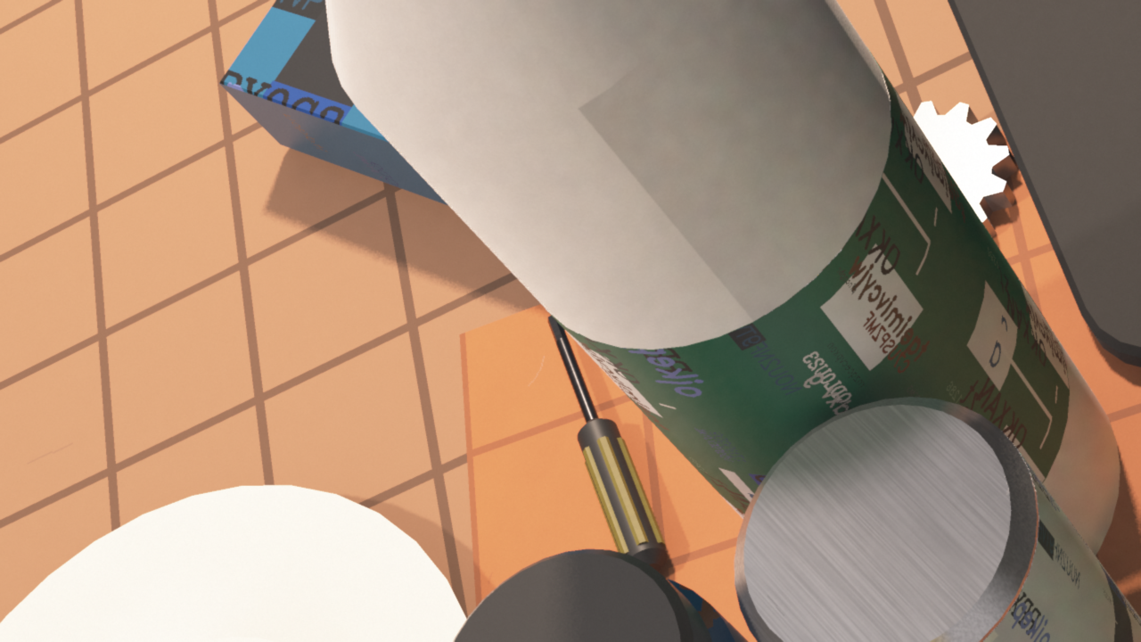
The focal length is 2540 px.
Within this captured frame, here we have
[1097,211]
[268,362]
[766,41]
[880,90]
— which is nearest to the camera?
[766,41]

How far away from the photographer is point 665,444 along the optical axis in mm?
708

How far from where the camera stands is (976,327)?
1.833 feet

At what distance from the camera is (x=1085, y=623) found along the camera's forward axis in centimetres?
52.4

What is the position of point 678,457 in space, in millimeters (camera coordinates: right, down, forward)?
(30, 38, 704)

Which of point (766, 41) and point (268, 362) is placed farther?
point (268, 362)

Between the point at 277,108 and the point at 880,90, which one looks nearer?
the point at 880,90

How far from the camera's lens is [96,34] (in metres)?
0.933

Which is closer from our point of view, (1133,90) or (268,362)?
(1133,90)

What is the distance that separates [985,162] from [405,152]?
25.5 centimetres

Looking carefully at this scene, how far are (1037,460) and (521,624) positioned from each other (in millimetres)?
139

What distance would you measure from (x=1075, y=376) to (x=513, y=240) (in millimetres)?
183

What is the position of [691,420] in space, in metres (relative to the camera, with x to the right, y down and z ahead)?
(0.026, 0.022, 0.550)

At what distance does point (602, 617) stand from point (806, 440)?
0.058 meters

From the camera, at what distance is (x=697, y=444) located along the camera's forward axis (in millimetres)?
563

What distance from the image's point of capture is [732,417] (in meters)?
0.543

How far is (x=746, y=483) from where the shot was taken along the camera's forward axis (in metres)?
0.573

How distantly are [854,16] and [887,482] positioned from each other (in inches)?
10.70

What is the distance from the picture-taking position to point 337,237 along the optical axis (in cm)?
81.7

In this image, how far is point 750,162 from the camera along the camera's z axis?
48.4 centimetres

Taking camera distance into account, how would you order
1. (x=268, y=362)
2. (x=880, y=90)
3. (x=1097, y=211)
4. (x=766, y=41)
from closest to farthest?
(x=766, y=41) < (x=880, y=90) < (x=1097, y=211) < (x=268, y=362)

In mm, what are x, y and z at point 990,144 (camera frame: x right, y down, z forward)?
(116, -49, 702)

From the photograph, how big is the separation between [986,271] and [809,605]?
0.096 m
